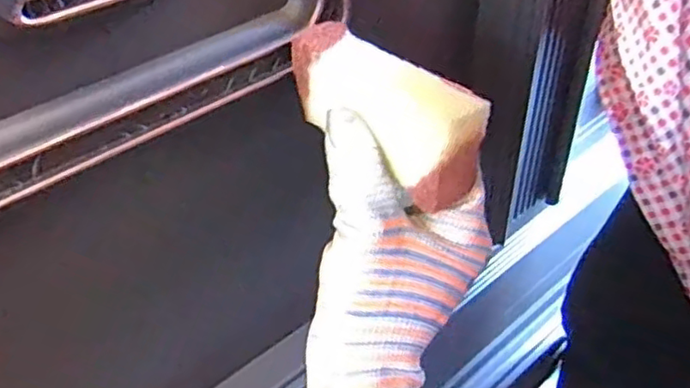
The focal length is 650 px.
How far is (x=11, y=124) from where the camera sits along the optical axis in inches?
8.70

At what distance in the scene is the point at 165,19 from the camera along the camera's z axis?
24.9cm

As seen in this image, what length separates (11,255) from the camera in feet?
1.135

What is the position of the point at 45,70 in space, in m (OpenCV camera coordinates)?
(-0.106, -0.044, 0.230)

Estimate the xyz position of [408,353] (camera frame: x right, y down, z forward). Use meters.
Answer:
(0.025, 0.063, 0.257)

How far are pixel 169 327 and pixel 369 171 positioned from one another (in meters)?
0.186

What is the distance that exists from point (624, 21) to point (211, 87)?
0.839 ft

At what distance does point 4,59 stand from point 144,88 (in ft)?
0.156

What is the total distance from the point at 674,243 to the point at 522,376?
27.5 centimetres

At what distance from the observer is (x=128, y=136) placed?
0.818 feet

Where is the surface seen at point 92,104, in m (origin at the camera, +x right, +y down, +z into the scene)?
(-0.092, -0.033, 0.235)

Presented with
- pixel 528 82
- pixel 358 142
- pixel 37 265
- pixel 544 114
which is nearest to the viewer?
pixel 358 142

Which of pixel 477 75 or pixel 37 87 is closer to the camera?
pixel 37 87

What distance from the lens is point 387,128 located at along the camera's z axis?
0.263m

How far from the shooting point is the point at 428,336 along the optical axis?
0.261m

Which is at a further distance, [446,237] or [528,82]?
[528,82]

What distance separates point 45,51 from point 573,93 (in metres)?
0.344

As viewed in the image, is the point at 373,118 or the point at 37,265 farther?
the point at 37,265

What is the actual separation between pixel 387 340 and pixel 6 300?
0.717ft

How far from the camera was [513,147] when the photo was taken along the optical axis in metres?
0.422

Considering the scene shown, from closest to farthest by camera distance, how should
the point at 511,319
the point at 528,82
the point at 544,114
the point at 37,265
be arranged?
the point at 37,265 < the point at 528,82 < the point at 544,114 < the point at 511,319

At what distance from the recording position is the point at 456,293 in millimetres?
264

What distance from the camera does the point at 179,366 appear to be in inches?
14.77
